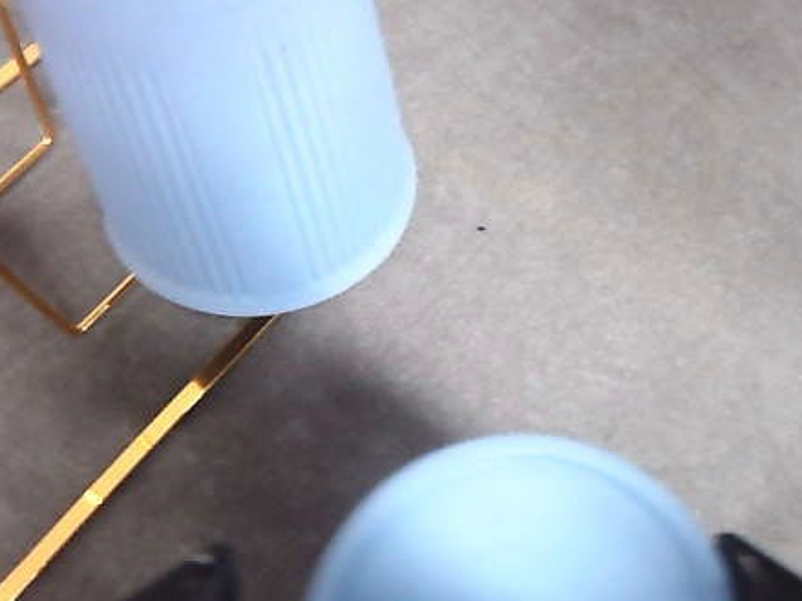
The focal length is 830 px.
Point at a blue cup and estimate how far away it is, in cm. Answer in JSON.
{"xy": [216, 63], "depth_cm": 15.3}
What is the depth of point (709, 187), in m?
0.298
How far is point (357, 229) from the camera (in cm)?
20.7
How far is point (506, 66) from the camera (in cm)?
30.9
